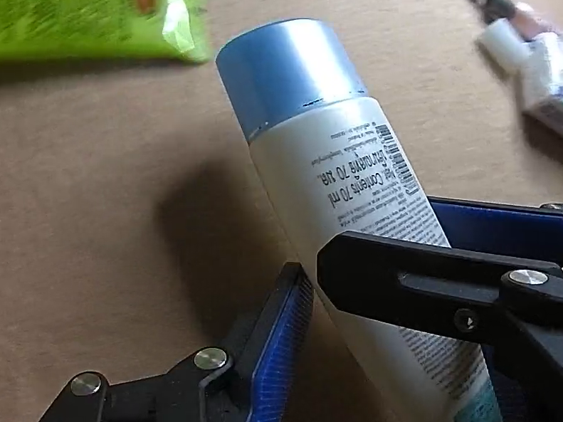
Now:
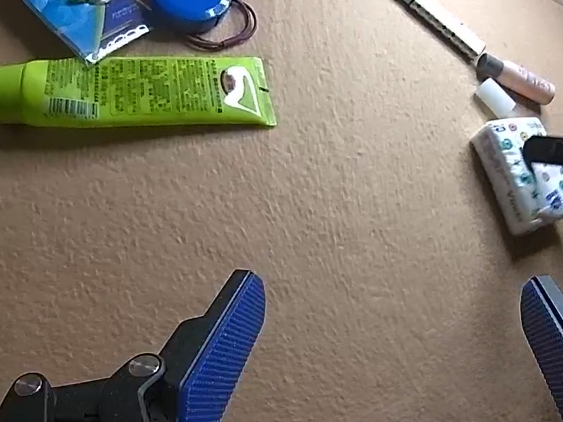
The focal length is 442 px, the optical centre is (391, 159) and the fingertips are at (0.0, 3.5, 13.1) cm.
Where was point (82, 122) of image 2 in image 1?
out of view
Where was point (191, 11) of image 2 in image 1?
out of view
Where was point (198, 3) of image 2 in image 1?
out of view
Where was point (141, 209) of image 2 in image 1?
[5, 182]
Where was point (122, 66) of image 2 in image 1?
out of view
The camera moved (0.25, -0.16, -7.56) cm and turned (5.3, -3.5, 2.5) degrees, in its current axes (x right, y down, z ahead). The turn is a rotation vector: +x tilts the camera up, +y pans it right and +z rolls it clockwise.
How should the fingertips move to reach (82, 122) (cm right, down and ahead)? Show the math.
In image 1: out of view, so can't triangulate
Depth by eye ≈ 16.7 cm
Right of the camera ≈ -14.2 cm
Down from the camera ≈ -1.7 cm
Offset = (right, down, depth) - fingertips = (-14.2, -1.7, 16.7) - (0.0, 3.5, 13.1) = (-14.2, -5.2, 3.6) cm
Between the fingers? no
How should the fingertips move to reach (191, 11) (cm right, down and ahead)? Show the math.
In image 1: out of view, so can't triangulate
Depth by eye ≈ 22.0 cm
Right of the camera ≈ -11.2 cm
Down from the camera ≈ -8.3 cm
Offset = (right, down, depth) - fingertips = (-11.2, -8.3, 22.0) - (0.0, 3.5, 13.1) = (-11.2, -11.8, 8.9) cm
Between the fingers? no
